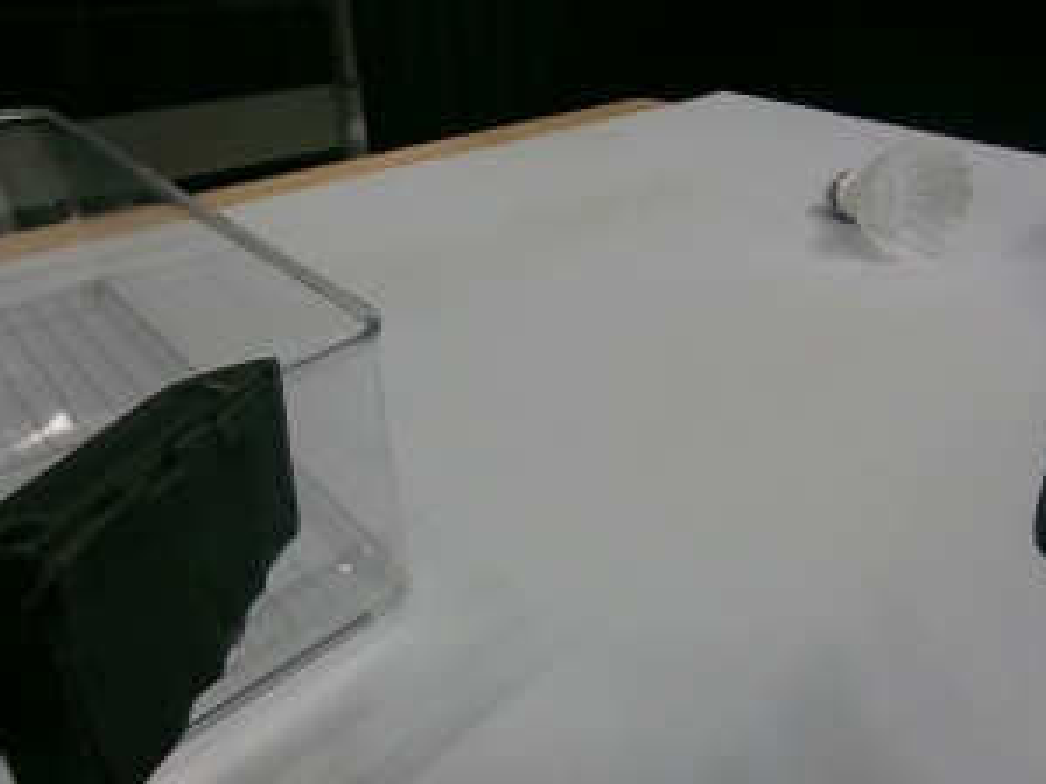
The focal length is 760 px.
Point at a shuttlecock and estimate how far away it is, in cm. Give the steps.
Position in the image: (907, 197)
Opposite edges: (877, 161), (951, 236)
Size in pixels = sqrt((951 - 877)**2 + (236 - 161)**2) = 105 px
True size ~ 5.7 cm
Depth = focal length * true size / size in pixels = 760 * 5.7 / 105 = 41.3 cm
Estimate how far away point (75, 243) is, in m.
0.326
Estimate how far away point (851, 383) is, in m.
0.288
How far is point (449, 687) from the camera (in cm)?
17.1
